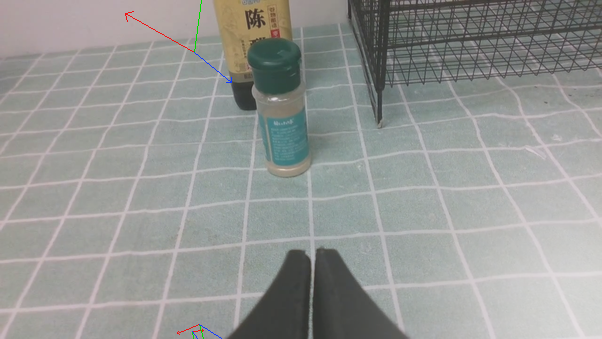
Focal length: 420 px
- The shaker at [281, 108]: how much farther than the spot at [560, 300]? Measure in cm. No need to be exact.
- 5 centimeters
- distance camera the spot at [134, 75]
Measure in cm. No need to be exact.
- 49 centimeters
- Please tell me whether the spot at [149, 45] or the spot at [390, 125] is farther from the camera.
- the spot at [149, 45]
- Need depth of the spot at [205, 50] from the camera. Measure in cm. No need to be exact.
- 53 centimeters
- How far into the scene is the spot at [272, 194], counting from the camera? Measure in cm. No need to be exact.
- 33 centimeters
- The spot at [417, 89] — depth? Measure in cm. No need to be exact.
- 43 centimeters
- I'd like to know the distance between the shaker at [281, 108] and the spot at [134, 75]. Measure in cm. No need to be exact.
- 27 centimeters
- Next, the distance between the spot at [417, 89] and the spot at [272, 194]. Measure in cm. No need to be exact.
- 20 centimeters
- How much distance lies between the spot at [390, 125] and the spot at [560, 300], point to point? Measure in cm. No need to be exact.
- 19 centimeters
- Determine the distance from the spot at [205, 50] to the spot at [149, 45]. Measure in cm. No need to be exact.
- 8 centimeters
